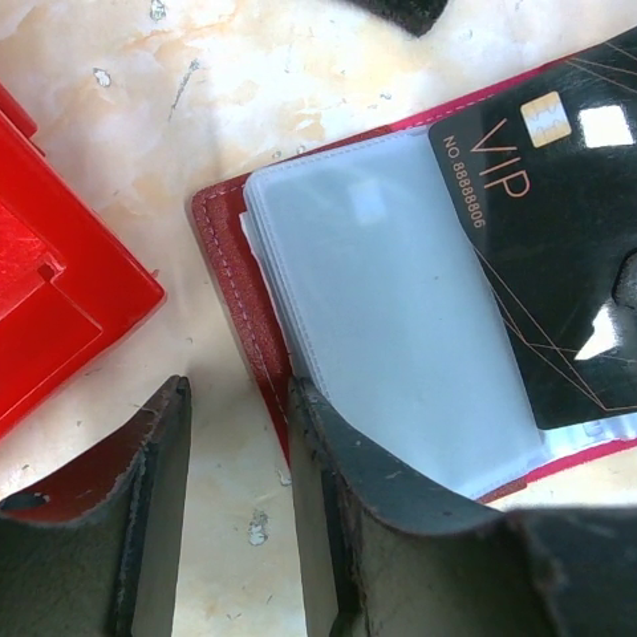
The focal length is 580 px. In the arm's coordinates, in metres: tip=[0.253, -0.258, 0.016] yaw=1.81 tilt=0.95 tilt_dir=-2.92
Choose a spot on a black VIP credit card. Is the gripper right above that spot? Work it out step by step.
Black VIP credit card: at (579, 159)
Where the gripper would land: (238, 392)
Gap right in the image ≈ 0.079 m
Gap up in the image ≈ 0.056 m
Image right, in the arm's axes = (cos(yaw), sin(yaw)) = (cos(1.81), sin(1.81)) = (-0.237, 0.972)
Image up, in the arm's axes = (-sin(yaw), cos(yaw)) = (-0.972, -0.237)
Move = gap right * image right + gap up * image up = 0.079 * (-0.237, 0.972) + 0.056 * (-0.972, -0.237) = (-0.073, 0.064) m
New position = tip + move = (0.253, -0.258) + (-0.073, 0.064) = (0.180, -0.194) m
Distance to move = sqrt((-0.073)^2 + 0.064^2) = 0.097 m
Lined up (within 0.02 m)? 0.097 >= 0.02, so no
